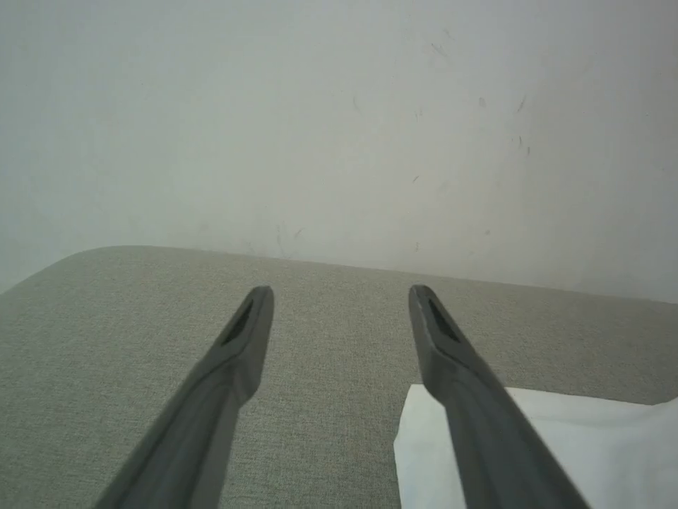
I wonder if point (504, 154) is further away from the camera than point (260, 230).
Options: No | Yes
No
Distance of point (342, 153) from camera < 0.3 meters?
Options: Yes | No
No
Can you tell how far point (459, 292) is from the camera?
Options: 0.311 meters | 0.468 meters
0.468 meters
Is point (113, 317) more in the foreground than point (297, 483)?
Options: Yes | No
No
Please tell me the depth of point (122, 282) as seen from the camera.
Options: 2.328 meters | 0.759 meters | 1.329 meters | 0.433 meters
0.433 meters
